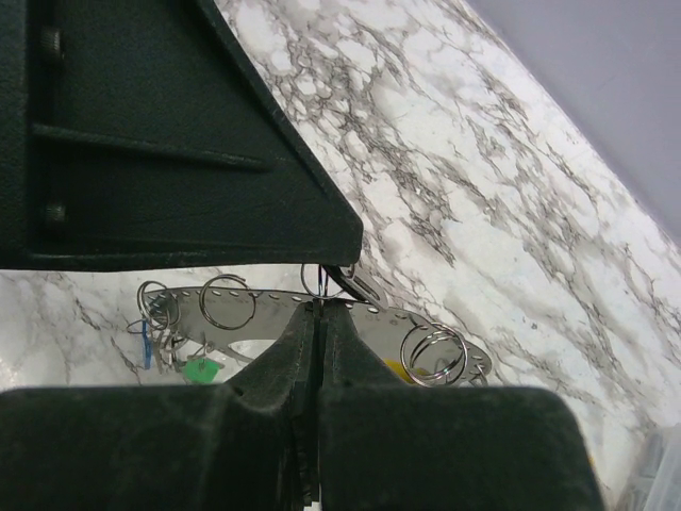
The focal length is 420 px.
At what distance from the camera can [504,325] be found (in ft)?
1.365

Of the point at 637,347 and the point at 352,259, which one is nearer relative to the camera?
the point at 352,259

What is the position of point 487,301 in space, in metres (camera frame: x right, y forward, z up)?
(0.146, 0.422, -0.044)

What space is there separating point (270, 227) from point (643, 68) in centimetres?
61.1

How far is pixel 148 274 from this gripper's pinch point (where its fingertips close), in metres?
0.240

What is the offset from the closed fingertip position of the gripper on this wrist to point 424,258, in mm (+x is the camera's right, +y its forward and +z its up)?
(87, 271, 20)

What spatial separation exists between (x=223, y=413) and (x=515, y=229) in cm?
48.5

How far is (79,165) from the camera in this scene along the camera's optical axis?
7.9 cm

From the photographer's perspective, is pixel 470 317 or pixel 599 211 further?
pixel 599 211

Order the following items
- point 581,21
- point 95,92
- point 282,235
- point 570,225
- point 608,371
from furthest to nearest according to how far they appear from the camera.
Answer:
point 581,21, point 570,225, point 608,371, point 282,235, point 95,92

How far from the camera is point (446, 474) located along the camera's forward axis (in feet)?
0.094

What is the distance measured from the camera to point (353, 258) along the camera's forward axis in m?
0.119

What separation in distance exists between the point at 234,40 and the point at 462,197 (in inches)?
16.32

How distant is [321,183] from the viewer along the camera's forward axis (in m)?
0.108

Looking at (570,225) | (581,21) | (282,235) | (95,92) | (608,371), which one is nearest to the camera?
(95,92)

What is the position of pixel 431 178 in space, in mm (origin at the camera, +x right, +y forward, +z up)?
(98, 468, 90)

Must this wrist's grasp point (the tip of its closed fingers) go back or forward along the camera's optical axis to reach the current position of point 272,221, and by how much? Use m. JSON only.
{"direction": "back", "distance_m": 0.046}

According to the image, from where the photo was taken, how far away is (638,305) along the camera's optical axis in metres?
0.483

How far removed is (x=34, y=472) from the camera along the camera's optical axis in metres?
0.029

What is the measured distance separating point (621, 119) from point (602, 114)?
0.085 ft

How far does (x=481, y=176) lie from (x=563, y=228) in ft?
0.387

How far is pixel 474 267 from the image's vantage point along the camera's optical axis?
43.4 centimetres

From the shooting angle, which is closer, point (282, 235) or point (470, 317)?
point (282, 235)

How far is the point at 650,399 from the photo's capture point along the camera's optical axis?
431 mm

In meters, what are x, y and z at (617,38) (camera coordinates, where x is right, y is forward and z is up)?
(0.346, 0.520, 0.277)

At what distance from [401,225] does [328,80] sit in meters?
0.197

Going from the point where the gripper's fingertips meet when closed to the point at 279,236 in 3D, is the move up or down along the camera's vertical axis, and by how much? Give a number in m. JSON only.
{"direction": "up", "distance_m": 0.025}
